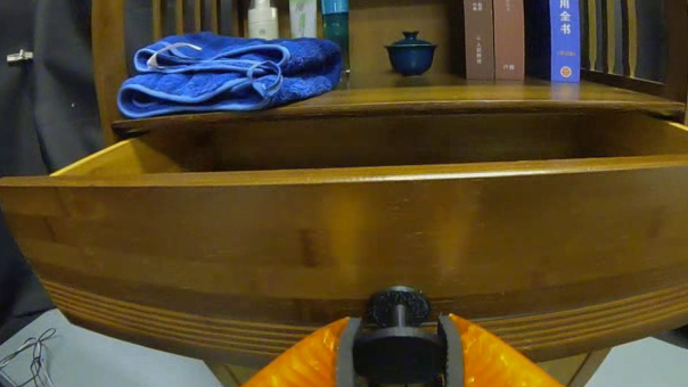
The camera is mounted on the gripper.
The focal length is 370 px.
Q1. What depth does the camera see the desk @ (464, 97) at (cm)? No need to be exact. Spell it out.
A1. twenty-seven centimetres

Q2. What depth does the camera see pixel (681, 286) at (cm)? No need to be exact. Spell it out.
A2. fourteen centimetres

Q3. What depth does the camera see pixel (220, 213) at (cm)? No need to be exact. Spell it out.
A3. fifteen centimetres

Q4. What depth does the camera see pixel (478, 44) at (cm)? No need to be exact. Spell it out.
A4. forty centimetres

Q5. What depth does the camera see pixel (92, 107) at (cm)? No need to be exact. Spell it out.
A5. ninety-eight centimetres

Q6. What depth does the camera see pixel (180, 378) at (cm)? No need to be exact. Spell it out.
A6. seventy-seven centimetres

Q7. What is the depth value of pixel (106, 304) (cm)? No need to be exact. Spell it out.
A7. nineteen centimetres

